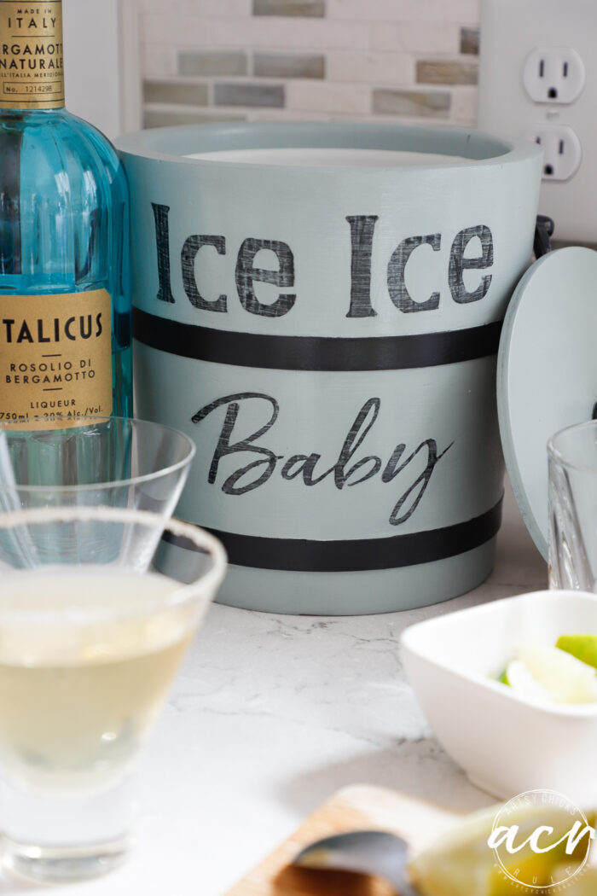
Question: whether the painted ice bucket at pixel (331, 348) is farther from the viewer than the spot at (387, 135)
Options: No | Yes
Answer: No

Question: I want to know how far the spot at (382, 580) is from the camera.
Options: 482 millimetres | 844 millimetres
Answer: 844 millimetres

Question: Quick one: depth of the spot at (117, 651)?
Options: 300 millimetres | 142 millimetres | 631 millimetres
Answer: 631 millimetres

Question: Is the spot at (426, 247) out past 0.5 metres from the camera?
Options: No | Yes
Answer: Yes

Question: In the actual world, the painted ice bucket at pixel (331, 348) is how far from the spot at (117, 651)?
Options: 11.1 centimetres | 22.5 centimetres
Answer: 22.5 centimetres

